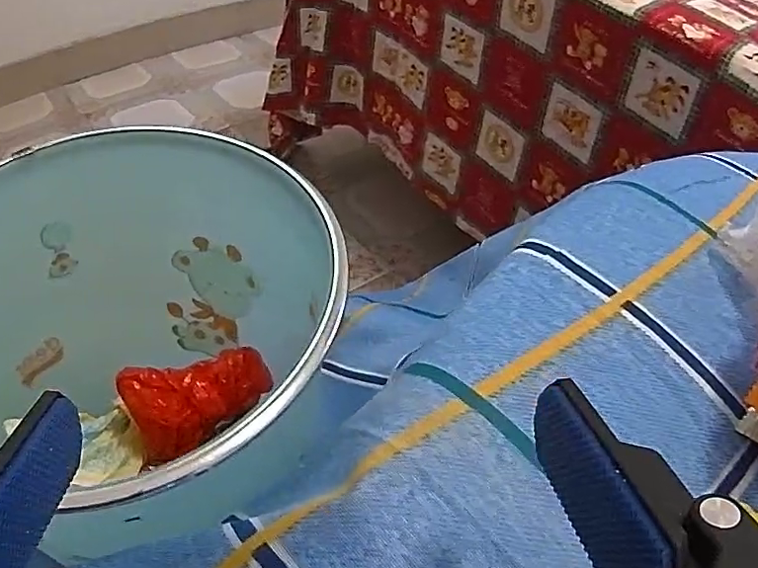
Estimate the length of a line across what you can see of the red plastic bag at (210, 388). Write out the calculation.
True size: about 8.4 cm
Endpoints: (133, 420), (266, 366)
Size in the image = sqrt((266 - 133)^2 + (420 - 366)^2) = 144 px
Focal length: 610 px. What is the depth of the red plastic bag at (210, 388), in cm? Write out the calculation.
Distance from the camera = focal length * true size / size in the image = 610 * 8.4 / 144 = 35.6 cm
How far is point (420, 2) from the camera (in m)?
0.823
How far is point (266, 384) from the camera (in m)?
0.353
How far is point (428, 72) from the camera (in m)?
0.868
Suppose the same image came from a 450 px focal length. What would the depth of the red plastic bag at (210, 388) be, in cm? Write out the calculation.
Distance from the camera = focal length * true size / size in the image = 450 * 8.4 / 144 = 26.2 cm
